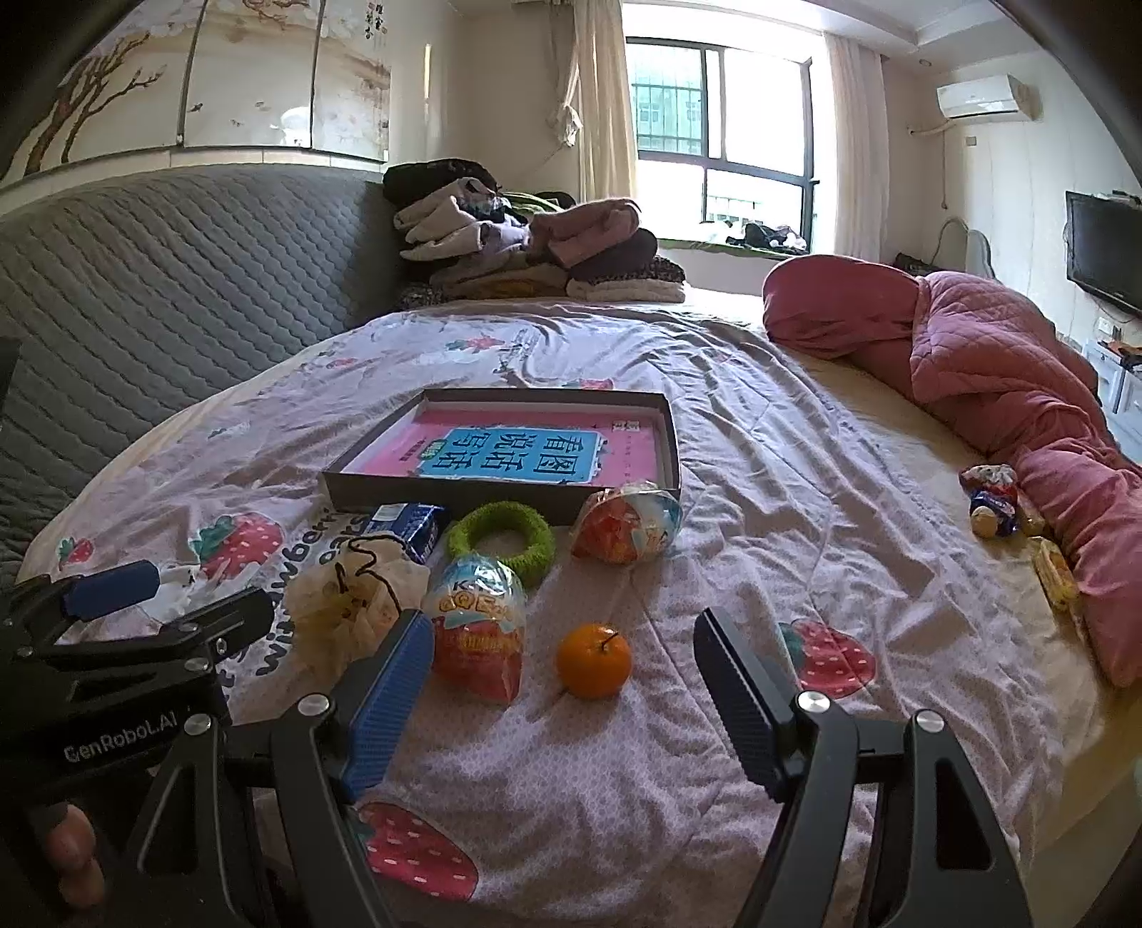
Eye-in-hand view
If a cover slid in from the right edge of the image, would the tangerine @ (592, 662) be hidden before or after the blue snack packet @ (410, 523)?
before
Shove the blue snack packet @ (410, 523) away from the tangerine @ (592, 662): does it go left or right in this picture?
left
